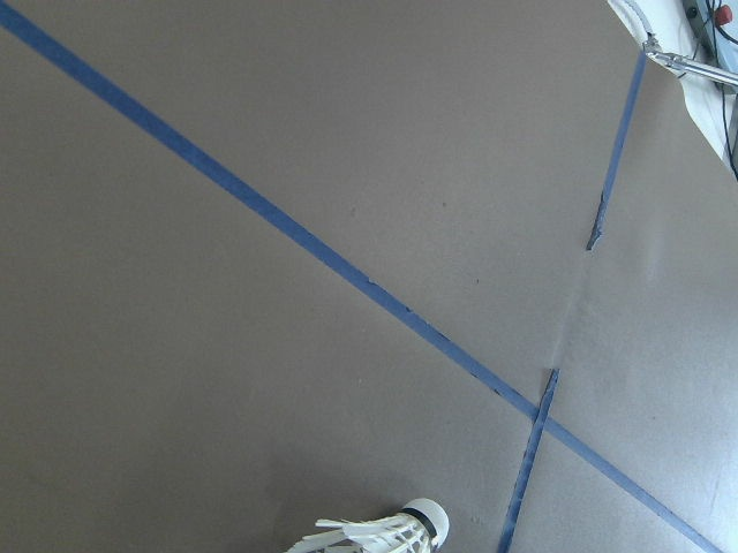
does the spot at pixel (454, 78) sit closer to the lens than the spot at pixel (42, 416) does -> No.
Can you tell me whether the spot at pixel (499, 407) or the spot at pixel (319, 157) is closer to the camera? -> spot at pixel (319, 157)
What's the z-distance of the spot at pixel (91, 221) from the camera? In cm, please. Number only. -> 23.5
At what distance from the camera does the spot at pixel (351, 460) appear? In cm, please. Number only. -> 29.0
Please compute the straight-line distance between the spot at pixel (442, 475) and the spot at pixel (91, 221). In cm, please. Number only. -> 23.3
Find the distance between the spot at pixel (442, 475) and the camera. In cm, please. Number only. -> 32.3
